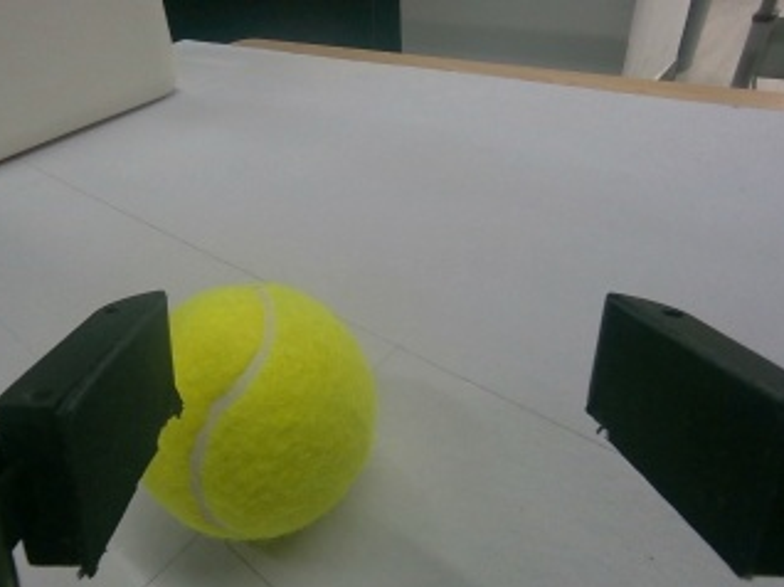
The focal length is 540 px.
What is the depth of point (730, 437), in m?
0.07
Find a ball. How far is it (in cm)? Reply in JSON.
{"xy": [260, 408], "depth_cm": 11.8}
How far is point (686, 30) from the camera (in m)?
1.93
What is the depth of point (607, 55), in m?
1.52
